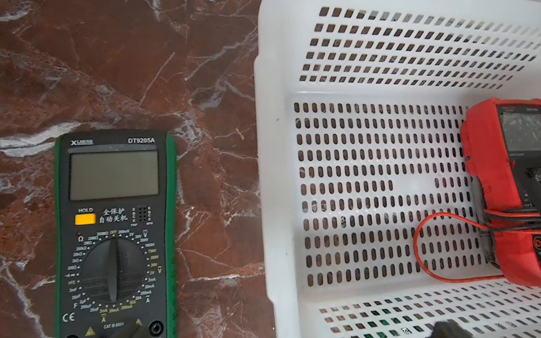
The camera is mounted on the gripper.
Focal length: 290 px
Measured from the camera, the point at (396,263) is 11in away.
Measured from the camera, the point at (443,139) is 13in away.
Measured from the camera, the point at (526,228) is 10in away.
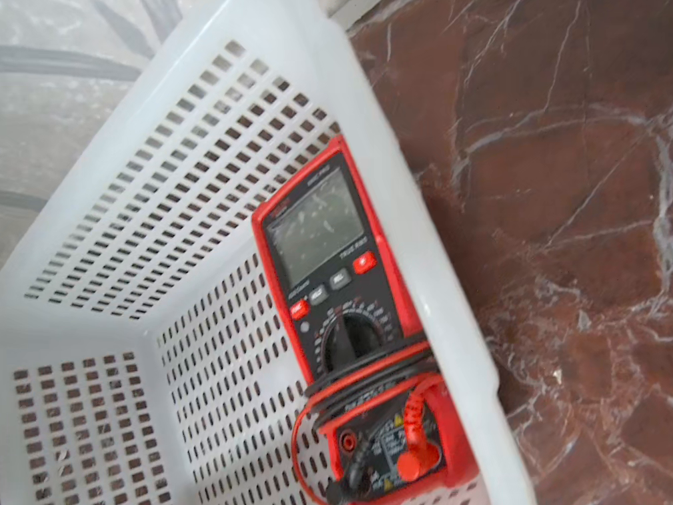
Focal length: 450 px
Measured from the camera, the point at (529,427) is 9in away.
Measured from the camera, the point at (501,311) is 9in away.
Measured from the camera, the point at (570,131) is 9in away.
